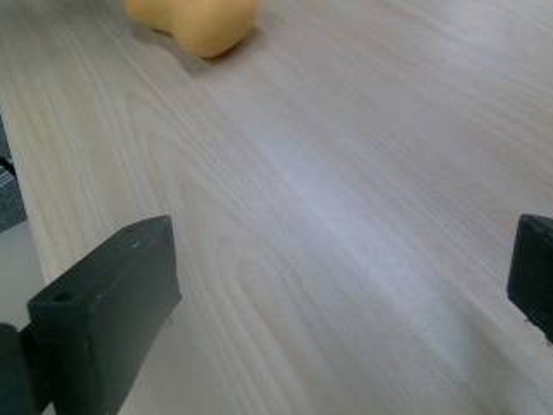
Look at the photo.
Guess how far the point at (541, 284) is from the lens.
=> 80 millimetres, roughly.
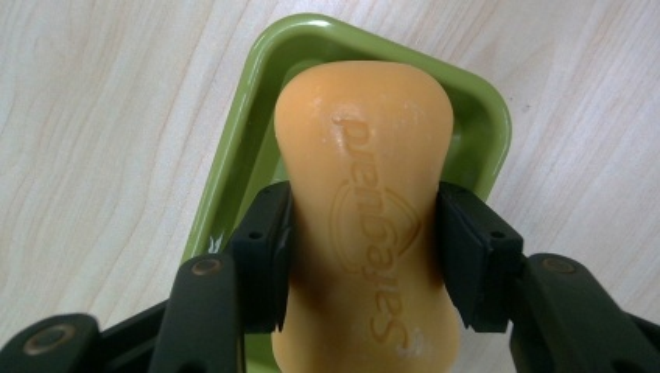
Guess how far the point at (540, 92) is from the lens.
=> 144 millimetres, roughly.
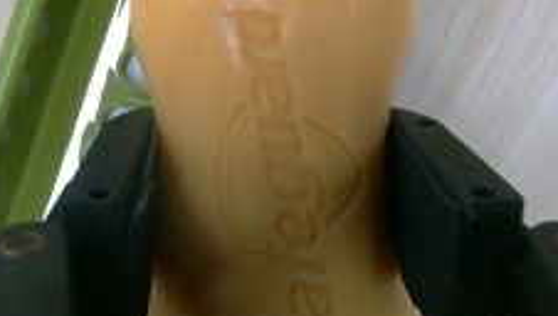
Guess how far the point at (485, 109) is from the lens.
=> 177 millimetres, roughly.
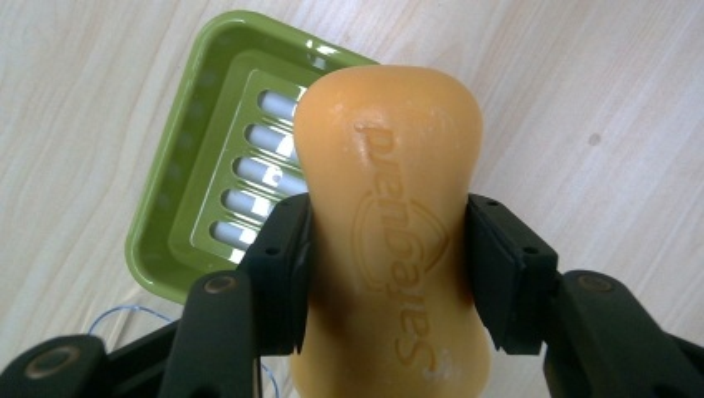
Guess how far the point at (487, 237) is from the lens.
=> 81 millimetres, roughly.
